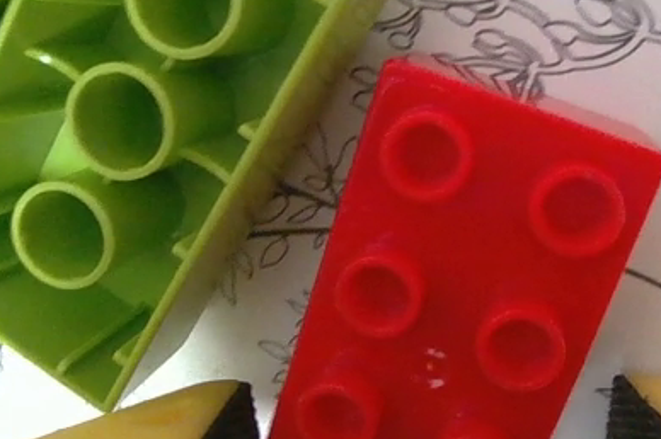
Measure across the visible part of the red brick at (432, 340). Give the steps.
Physical size ≈ 3.1 cm
Edge pixels: (309, 299), (573, 387)
Apparent size = sqrt((573 - 309)^2 + (387 - 299)^2) = 278 px
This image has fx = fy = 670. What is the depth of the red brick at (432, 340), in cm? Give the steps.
Depth = focal length * physical size / apparent size = 670 * 3.1 / 278 = 7.5 cm
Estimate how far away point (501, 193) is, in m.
0.070
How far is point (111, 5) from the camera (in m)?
0.082
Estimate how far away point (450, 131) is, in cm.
6.8
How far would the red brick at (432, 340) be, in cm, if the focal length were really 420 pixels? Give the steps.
Depth = focal length * physical size / apparent size = 420 * 3.1 / 278 = 4.7 cm
